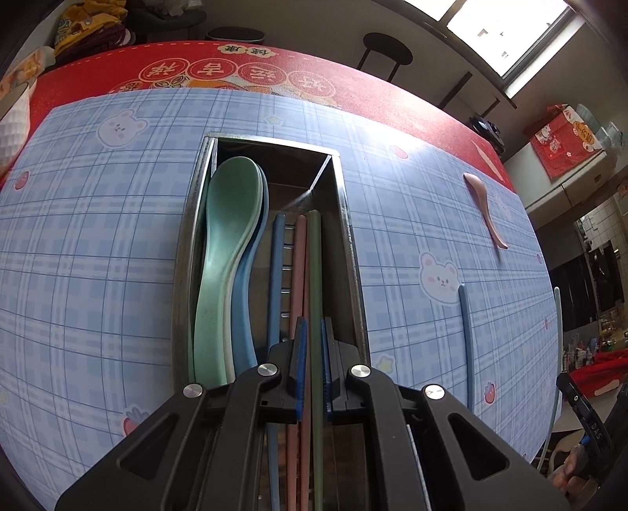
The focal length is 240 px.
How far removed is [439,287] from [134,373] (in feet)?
0.824

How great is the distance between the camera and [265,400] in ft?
0.202

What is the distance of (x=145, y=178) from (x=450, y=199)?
1.116 feet

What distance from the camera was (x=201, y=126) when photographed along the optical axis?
0.183 metres

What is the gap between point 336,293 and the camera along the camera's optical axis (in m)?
0.140

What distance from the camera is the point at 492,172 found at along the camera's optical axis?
0.418m

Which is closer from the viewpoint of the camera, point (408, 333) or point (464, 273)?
point (408, 333)

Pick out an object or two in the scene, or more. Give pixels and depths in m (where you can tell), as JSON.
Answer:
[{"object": "steel utensil tray", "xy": [349, 252], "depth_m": 0.136}, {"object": "green spoon", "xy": [220, 252], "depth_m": 0.126}, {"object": "blue plaid mat", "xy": [98, 256]}, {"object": "white bowl", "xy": [14, 126]}, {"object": "blue chopstick", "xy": [276, 275], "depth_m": 0.153}, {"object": "green chopstick", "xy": [314, 267], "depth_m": 0.154}]

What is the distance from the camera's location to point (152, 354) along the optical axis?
11.1 cm

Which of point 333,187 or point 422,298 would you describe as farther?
point 422,298

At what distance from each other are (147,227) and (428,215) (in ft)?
0.864

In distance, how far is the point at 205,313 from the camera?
10.9 cm

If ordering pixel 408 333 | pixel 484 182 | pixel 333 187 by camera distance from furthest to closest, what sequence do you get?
pixel 484 182 > pixel 408 333 > pixel 333 187

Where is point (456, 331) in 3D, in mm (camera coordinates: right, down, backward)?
(138, 67, -195)

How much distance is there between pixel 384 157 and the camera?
25.4 centimetres

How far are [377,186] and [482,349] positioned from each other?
0.210 metres

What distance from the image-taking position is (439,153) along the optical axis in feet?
1.062

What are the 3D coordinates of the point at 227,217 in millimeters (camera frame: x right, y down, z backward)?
(-50, -26, -136)
